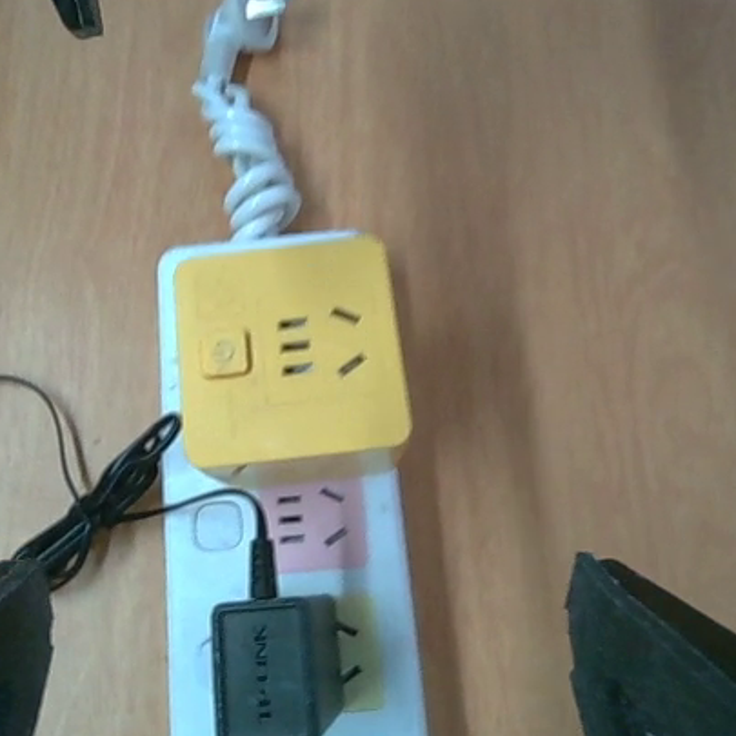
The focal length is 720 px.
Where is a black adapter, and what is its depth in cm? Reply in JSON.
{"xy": [277, 646], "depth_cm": 17.6}
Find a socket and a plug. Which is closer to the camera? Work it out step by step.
Socket: at (317, 518), depth ~ 23.3 cm
Plug: at (244, 24), depth ~ 30.9 cm
Compare the depths: 23.3 < 30.9
Closer: socket
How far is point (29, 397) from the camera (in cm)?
28.3
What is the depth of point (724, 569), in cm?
24.9
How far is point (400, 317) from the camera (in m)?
0.28
